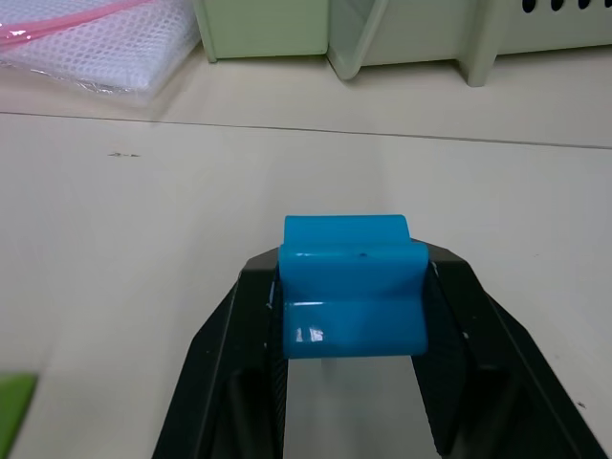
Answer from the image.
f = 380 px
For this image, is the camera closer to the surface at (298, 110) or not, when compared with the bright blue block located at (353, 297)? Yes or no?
No.

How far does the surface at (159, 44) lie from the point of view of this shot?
20.9 cm.

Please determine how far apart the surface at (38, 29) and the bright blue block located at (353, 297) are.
23.7 cm.

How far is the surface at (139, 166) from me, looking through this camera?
16.6 cm.

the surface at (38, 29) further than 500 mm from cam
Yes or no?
No.

